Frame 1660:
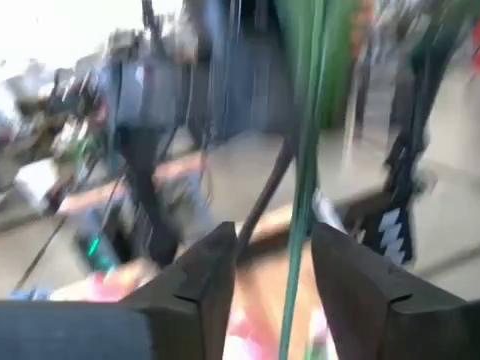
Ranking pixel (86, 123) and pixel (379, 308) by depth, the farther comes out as pixel (86, 123).
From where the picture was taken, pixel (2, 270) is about 136 inches away.
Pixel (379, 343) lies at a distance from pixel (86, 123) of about 87 inches.
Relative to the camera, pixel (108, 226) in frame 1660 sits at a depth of 75 inches.
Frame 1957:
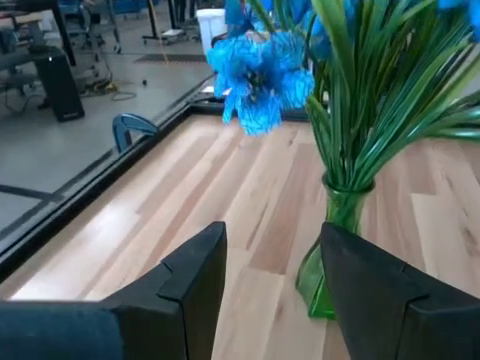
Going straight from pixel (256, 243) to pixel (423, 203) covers 9 inches.
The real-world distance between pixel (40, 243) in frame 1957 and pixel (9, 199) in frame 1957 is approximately 89 inches.
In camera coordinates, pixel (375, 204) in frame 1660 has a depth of 32 inches.
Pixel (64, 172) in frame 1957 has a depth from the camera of 97 inches.
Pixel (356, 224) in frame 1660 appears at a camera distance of 31 inches.
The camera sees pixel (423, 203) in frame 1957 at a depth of 16 inches.
